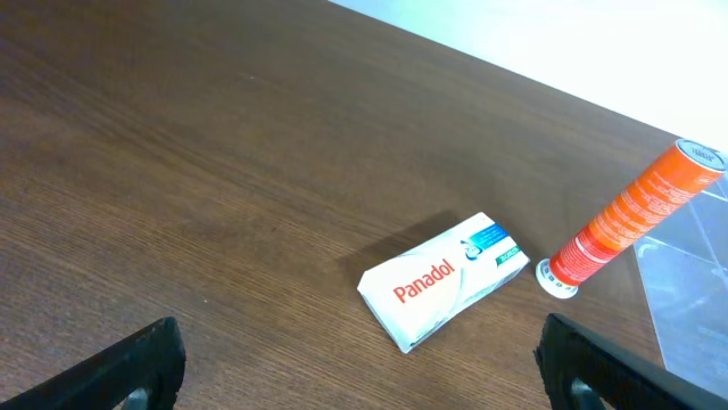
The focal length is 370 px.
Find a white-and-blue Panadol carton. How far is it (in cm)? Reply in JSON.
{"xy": [418, 289], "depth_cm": 23.0}
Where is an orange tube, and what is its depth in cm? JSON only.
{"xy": [688, 166], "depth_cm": 19.7}
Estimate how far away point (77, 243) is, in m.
0.228
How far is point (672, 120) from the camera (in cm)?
54.1
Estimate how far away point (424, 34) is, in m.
0.570
